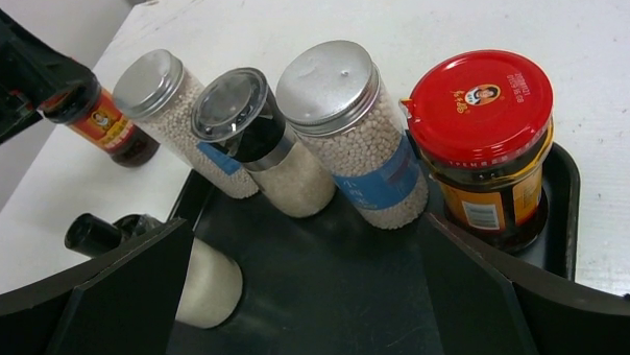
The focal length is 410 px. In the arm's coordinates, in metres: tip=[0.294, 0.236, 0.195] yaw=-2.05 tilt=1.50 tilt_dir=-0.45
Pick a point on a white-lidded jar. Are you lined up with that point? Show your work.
White-lidded jar: pixel (333, 99)
Going straight down, the gripper lands at: (418, 334)
Error right in the picture ≈ 0.005 m, after correcting for the viewing angle (in raw pixels, the point is left of the landing spot)
Error up in the picture ≈ 0.081 m
Picture right, in the arm's axes = (cos(yaw), sin(yaw)) = (cos(-2.05), sin(-2.05)) = (-0.461, -0.887)
Picture up, in the arm's axes = (-sin(yaw), cos(yaw)) = (0.887, -0.461)
Move = error right × picture right + error up × picture up = 0.005 × (-0.461, -0.887) + 0.081 × (0.887, -0.461) = (0.070, -0.042) m
New position = tip + move = (0.294, 0.236) + (0.070, -0.042) = (0.364, 0.194) m
Length of the move = √(0.070² + (-0.042)²) = 0.082 m
Lined up (within 0.02 m)? 0.082 ≥ 0.02, so no
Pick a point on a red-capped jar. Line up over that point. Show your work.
Red-capped jar: pixel (479, 111)
Going straight down, the gripper lands at: (418, 334)
Error right in the picture ≈ 0.070 m
Error up in the picture ≈ 0.060 m
Picture right, in the arm's axes = (cos(yaw), sin(yaw)) = (cos(-2.05), sin(-2.05)) = (-0.461, -0.887)
Picture up, in the arm's axes = (-sin(yaw), cos(yaw)) = (0.887, -0.461)
Move = error right × picture right + error up × picture up = 0.070 × (-0.461, -0.887) + 0.060 × (0.887, -0.461) = (0.021, -0.090) m
New position = tip + move = (0.294, 0.236) + (0.021, -0.090) = (0.315, 0.146) m
Length of the move = √(0.021² + (-0.090)²) = 0.092 m
Lined up before the move (within 0.02 m)? 0.092 ≥ 0.02, so no
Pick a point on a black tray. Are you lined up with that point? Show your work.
Black tray: pixel (331, 335)
Going straight down, the gripper lands at: (418, 334)
Error right in the picture ≈ -0.064 m
Error up in the picture ≈ 0.006 m
Picture right, in the arm's axes = (cos(yaw), sin(yaw)) = (cos(-2.05), sin(-2.05)) = (-0.461, -0.887)
Picture up, in the arm's axes = (-sin(yaw), cos(yaw)) = (0.887, -0.461)
Move = error right × picture right + error up × picture up = -0.064 × (-0.461, -0.887) + 0.006 × (0.887, -0.461) = (0.035, 0.054) m
New position = tip + move = (0.294, 0.236) + (0.035, 0.054) = (0.329, 0.290) m
Length of the move = √(0.035² + 0.054²) = 0.064 m
Lined up (within 0.02 m)? 0.064 ≥ 0.02, so no
